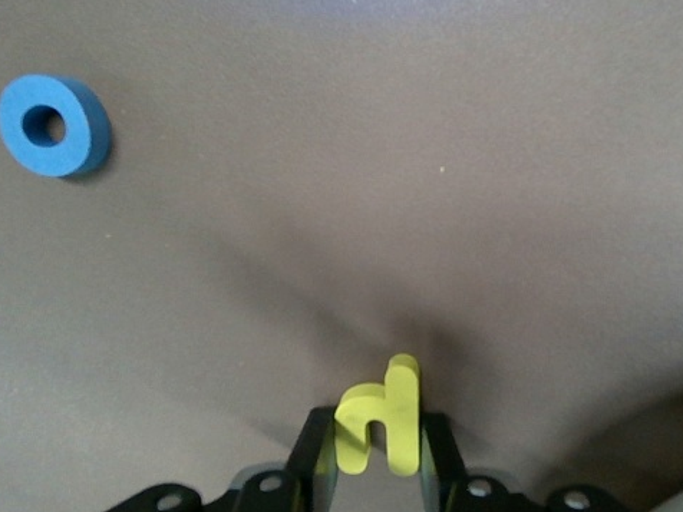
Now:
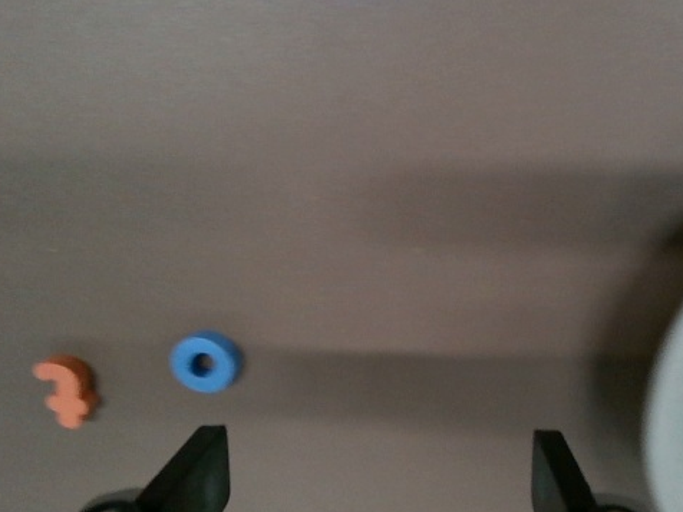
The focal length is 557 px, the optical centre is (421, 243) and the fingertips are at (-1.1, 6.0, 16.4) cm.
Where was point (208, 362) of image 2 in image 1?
[59, 129]
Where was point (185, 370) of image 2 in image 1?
[18, 124]
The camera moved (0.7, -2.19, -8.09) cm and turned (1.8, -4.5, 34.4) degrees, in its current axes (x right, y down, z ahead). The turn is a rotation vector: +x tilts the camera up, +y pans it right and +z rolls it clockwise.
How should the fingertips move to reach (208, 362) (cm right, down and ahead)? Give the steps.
Same point in image 1: (59, 129)
Lens distortion: small
With the camera's turn undone = (59, 129) rotated by (-1.8, 4.5, -34.4) degrees = (120, 352)
Parallax in x = 120 - 208 = -88 px
Pixels from centre = 120 - 421 = -301 px
Depth = (focal length * move right - pixels from centre * move ahead) / parallax = (557 * 0.7 - (-301) * (-8.09)) / (-88) = (389.9 - 2435.09) / (-88) = -2045.19 / (-88) = 23.2 cm
Right of the camera = (x - centre x) * depth / focal length = (208 - 421) * 23.2 / 557 = -8.9 cm
Down from the camera = (y - centre y) * depth / focal length = (362 - 243) * 23.2 / 557 = 5.0 cm
Offset = (right, down, depth) - fingertips = (-8.9, 5.0, 23.2) - (-1.1, 6.0, 16.4) = (-7.8, -1.0, 6.8) cm
Between the fingers? no
